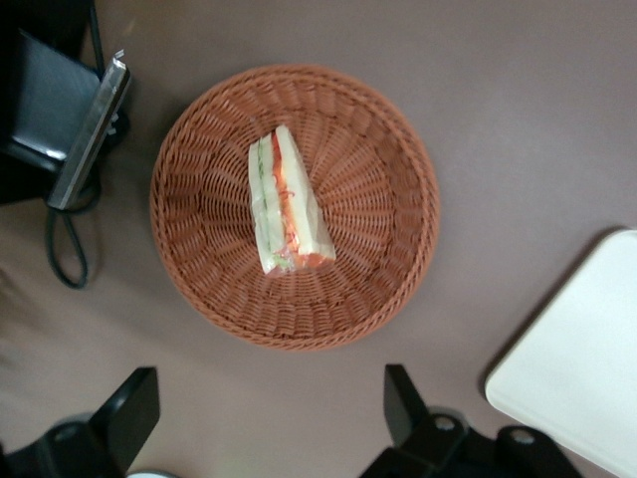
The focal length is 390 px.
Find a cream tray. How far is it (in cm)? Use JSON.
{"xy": [577, 358], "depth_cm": 46.5}
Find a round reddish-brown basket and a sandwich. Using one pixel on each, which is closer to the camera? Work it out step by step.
Round reddish-brown basket: pixel (398, 269), depth ≈ 41.0 cm
Sandwich: pixel (287, 203), depth ≈ 34.3 cm
Depths: 34.3 < 41.0
Closer to the camera: sandwich
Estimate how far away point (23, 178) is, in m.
0.385
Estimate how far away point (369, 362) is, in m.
0.488
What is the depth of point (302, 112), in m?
0.402
